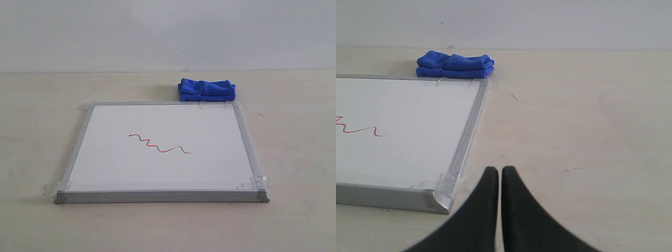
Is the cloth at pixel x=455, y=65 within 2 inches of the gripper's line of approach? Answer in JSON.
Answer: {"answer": false}
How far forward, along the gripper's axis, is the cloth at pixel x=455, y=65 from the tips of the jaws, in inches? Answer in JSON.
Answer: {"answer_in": 17.0}
